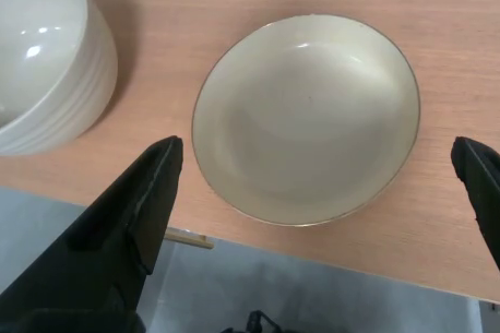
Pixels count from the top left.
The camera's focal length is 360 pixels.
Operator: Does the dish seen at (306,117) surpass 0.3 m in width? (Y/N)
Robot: N
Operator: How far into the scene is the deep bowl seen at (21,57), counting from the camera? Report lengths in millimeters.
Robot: 296
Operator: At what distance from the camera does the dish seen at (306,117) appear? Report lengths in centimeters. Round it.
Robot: 24
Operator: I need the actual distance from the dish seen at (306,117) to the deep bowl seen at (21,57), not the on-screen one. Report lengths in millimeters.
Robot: 252
